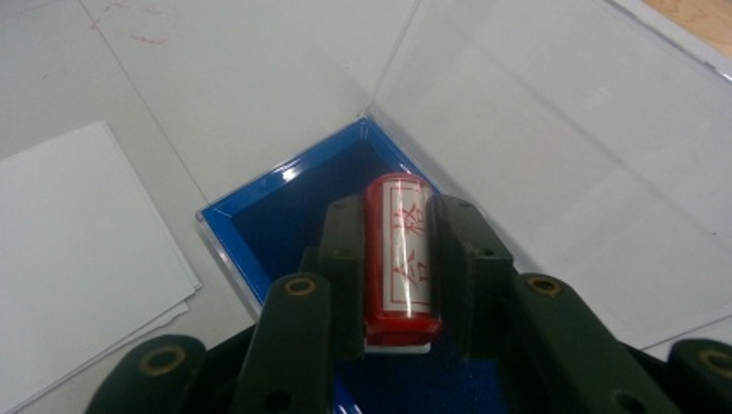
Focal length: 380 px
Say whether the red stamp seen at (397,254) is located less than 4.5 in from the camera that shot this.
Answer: yes
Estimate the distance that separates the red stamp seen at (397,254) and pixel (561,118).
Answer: 6.1 in
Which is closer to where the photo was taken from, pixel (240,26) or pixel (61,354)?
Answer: pixel (61,354)
